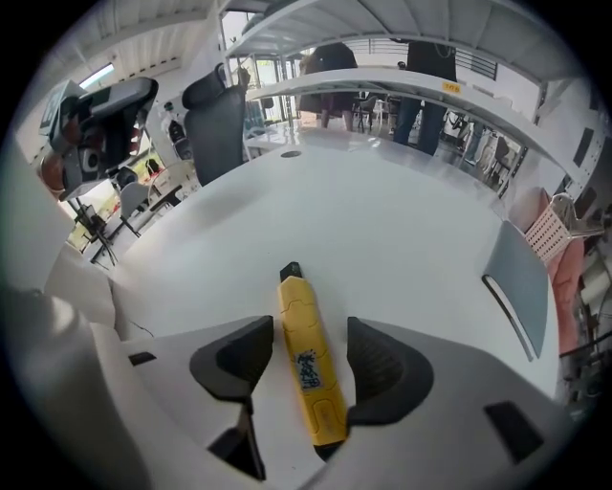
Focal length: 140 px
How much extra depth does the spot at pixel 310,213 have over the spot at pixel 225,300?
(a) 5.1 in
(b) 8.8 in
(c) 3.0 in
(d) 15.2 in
(c) 3.0 in
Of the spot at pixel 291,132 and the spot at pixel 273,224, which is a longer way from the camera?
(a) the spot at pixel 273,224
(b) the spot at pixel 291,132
(b) the spot at pixel 291,132
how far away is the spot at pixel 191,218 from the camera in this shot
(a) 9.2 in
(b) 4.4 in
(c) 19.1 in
(a) 9.2 in
